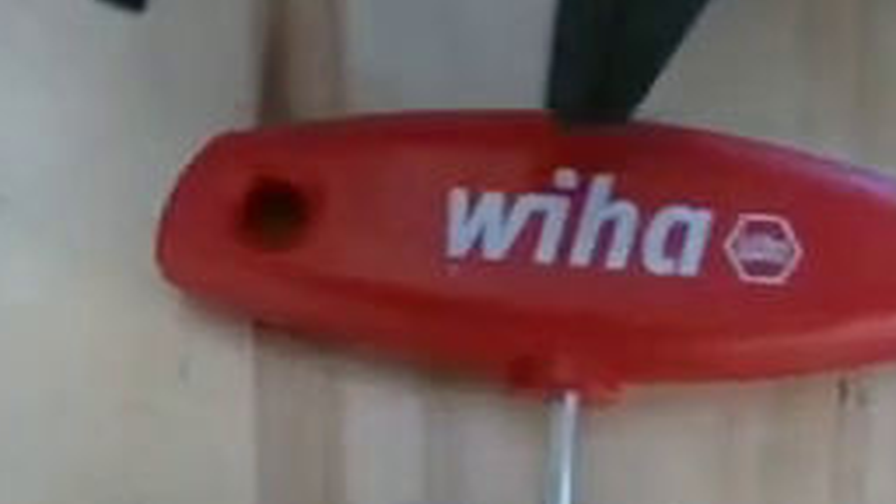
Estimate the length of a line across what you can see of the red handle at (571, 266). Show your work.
True span ≈ 2.1 cm
Endpoints: (560, 385), (585, 131)
Span in the image = √((585 − 560)² + (385 − 131)²) = 255 px
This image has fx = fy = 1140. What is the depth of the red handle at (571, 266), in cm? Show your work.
Distance = focal length × true span ÷ span in the image = 1140 × 2.1 ÷ 255 = 9.4 cm
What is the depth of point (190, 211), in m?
0.093
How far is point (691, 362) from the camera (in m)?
0.093
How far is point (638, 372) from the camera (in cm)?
9.3
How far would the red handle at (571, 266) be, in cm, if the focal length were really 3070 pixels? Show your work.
Distance = focal length × true span ÷ span in the image = 3070 × 2.1 ÷ 255 = 25.3 cm
